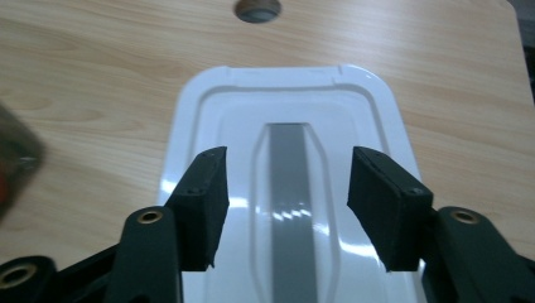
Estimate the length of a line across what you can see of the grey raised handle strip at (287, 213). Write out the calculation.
Physical size ≈ 2.5 cm
Endpoints: (271, 213), (310, 213)
Apparent size = 310 − 271 = 39 px
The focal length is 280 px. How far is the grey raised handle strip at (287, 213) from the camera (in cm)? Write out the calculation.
Distance = focal length × physical size / apparent size = 280 × 2.5 / 39 = 17.9 cm
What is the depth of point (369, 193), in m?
0.085
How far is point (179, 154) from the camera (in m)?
0.193
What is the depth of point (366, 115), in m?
0.213
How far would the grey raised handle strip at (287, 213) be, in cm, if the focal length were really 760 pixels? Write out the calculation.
Distance = focal length × physical size / apparent size = 760 × 2.5 / 39 = 48.7 cm
